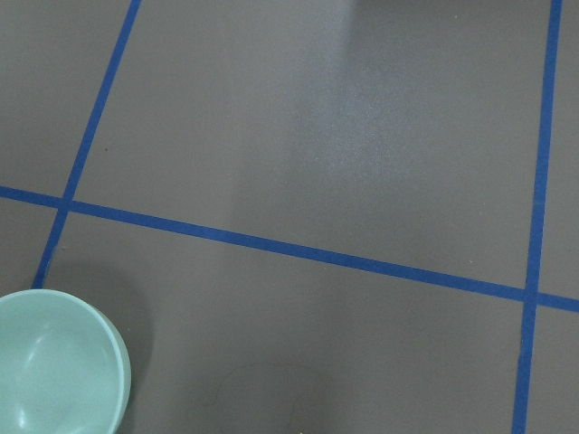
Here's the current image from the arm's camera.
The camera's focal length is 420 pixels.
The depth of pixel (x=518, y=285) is 13.4 inches.
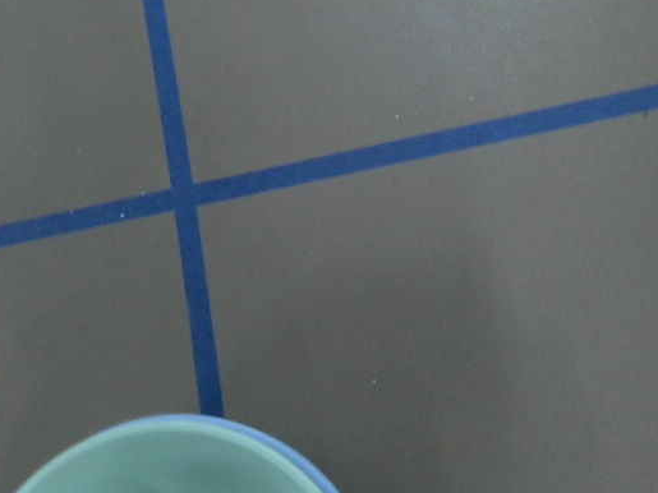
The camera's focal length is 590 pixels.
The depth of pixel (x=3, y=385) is 10.1 inches.
